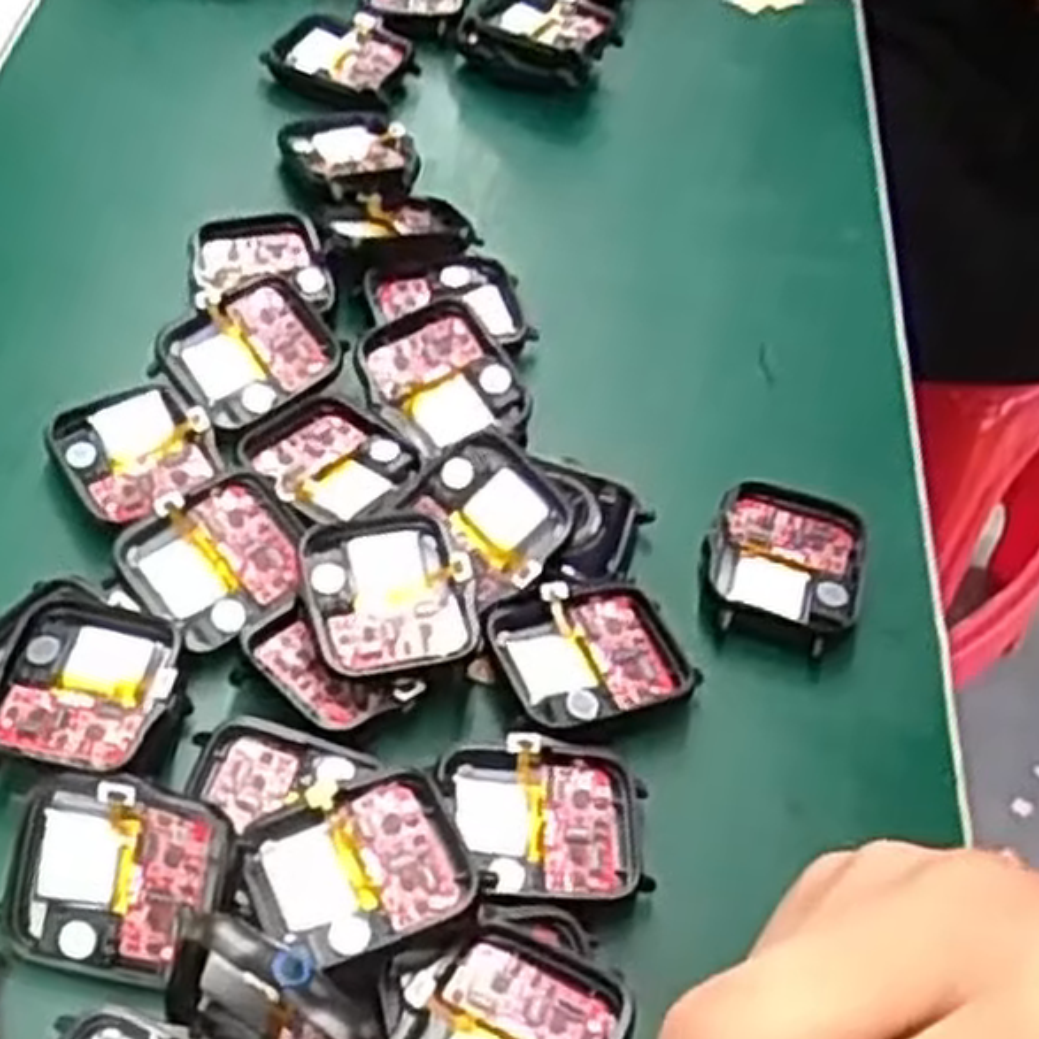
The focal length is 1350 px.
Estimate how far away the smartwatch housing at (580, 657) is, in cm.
31.6
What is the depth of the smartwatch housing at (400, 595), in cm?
30.9
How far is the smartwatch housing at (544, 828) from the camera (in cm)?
28.9
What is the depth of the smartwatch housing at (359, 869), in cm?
26.7
